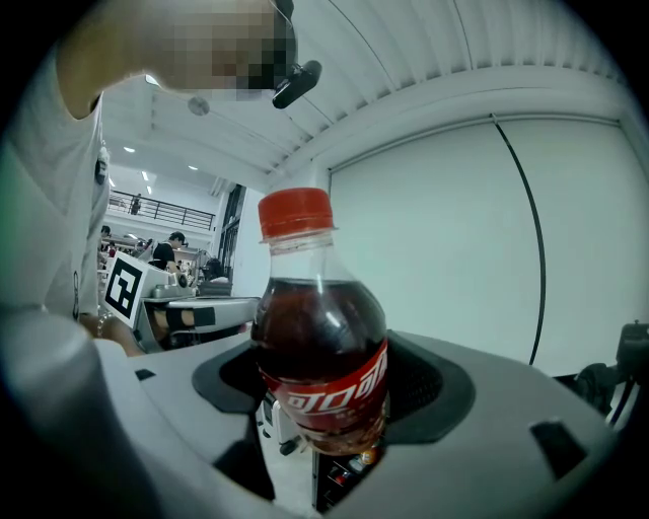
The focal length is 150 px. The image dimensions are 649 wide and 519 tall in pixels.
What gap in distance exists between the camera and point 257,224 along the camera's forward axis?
2.467 meters

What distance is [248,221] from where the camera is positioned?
2757 mm

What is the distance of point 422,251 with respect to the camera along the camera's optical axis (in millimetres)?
990

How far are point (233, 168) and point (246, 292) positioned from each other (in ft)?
6.529

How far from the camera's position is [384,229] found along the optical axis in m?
1.201

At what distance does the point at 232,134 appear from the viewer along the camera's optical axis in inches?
54.12

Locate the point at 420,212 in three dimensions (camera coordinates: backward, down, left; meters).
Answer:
(-1.017, -0.342, -0.693)

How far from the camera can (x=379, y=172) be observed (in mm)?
1271

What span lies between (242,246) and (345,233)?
2.282m

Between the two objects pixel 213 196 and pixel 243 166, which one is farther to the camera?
pixel 213 196

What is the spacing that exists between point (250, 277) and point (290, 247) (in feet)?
8.587

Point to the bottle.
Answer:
(318, 345)

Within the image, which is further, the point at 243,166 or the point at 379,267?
the point at 243,166

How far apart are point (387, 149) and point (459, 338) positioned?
1.644m

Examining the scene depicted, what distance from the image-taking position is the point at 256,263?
7.588 ft

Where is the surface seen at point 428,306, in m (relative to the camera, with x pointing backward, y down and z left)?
(-0.920, 0.332, -0.696)

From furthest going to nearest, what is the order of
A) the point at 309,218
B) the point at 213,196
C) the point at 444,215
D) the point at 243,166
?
the point at 213,196
the point at 243,166
the point at 444,215
the point at 309,218

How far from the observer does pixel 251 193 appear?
9.528ft
